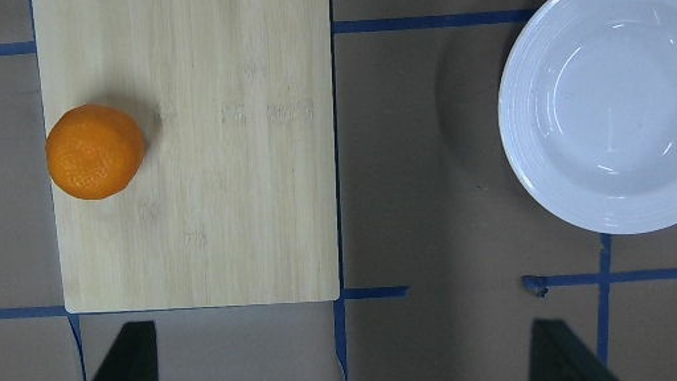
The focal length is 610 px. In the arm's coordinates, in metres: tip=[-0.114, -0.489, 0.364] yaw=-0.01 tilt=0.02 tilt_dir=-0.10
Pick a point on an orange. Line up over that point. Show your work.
Orange: pixel (95, 151)
Going straight down, the gripper lands at: (301, 135)
Gap right in the image ≈ -0.153 m
Gap up in the image ≈ 0.001 m
Image right, in the arm's axes = (cos(yaw), sin(yaw)) = (cos(-0.01), sin(-0.01)) = (1.000, -0.010)
Image up, in the arm's axes = (-sin(yaw), cos(yaw)) = (0.010, 1.000)
Move = gap right × image right + gap up × image up = -0.153 × (1.000, -0.010) + 0.001 × (0.010, 1.000) = (-0.153, 0.003) m
New position = tip + move = (-0.114, -0.489) + (-0.153, 0.003) = (-0.267, -0.486) m
Length of the move = √((-0.153)² + 0.003²) = 0.153 m
Already lined up (within 0.02 m)? 0.153 ≥ 0.02, so no
